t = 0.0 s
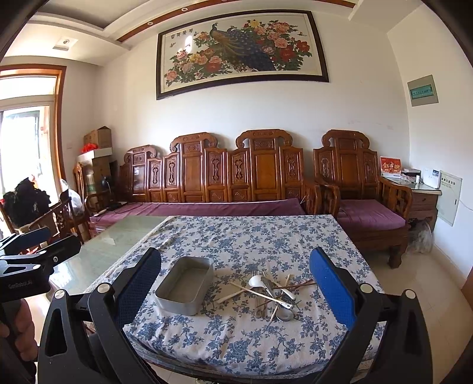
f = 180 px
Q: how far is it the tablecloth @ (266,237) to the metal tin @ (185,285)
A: 43 cm
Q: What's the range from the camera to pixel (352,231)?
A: 98 cm
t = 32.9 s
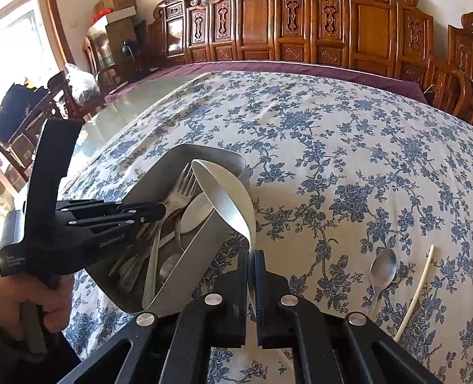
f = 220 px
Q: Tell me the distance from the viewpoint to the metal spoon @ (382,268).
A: 18 cm
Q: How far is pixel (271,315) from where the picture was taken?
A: 7 cm
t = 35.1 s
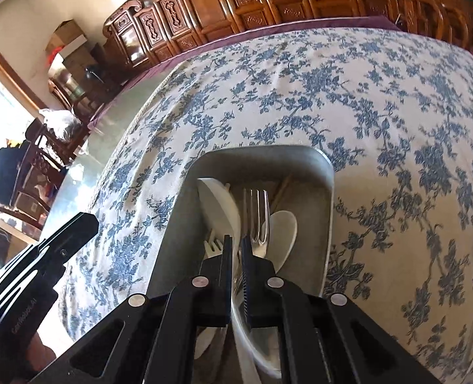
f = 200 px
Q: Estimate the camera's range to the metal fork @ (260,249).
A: 15 cm
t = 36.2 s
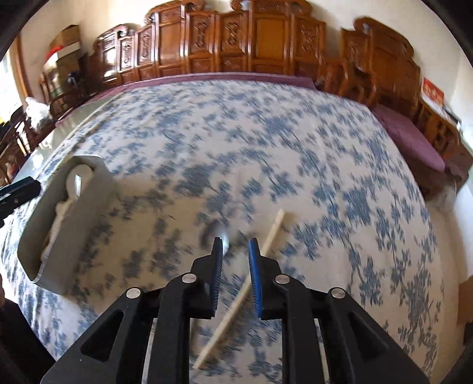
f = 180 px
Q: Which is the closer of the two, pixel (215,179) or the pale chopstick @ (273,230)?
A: the pale chopstick @ (273,230)
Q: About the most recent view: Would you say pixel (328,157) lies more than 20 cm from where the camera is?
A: yes
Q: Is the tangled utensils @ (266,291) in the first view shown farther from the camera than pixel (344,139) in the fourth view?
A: yes
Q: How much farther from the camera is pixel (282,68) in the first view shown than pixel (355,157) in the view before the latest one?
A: 121 cm
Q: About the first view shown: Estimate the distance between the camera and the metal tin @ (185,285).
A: 53 cm
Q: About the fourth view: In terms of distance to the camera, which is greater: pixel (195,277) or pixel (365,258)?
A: pixel (365,258)
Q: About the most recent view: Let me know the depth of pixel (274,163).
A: 26 cm
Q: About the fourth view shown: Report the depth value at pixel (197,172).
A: 26 cm
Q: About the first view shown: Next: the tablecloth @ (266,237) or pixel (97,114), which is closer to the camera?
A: the tablecloth @ (266,237)
